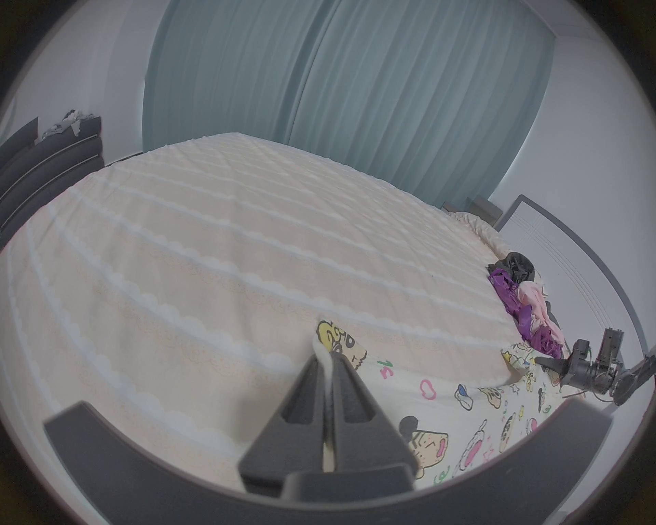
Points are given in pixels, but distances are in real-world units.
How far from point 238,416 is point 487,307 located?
518 mm

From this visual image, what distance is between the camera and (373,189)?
707 mm

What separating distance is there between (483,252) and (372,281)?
2.614ft

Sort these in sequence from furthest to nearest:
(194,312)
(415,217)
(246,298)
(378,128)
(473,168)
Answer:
(473,168)
(378,128)
(415,217)
(246,298)
(194,312)

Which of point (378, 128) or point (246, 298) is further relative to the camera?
point (378, 128)

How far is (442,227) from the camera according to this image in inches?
26.62

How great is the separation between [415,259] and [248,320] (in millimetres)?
342

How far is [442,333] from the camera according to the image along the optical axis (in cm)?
22.7

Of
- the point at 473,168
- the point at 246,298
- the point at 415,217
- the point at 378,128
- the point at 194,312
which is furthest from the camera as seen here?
the point at 473,168

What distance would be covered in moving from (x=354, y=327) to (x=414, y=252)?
0.28 m

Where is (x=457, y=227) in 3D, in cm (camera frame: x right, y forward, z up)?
(69.3, 80.1, 18.8)

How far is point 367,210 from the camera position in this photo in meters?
0.48

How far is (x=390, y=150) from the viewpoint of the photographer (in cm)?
107.8

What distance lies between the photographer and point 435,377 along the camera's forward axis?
6.39 inches

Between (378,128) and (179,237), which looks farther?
(378,128)

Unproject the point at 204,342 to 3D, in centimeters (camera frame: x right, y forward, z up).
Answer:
(-10.6, 12.7, -6.9)

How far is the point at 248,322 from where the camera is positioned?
0.514 feet

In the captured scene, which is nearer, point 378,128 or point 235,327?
point 235,327

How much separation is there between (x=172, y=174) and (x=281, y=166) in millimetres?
325

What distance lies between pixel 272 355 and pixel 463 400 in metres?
0.21

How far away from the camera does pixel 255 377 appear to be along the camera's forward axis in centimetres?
12.4

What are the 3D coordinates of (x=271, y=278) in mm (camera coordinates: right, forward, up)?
(-66, 204, -18)

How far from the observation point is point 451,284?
344 millimetres
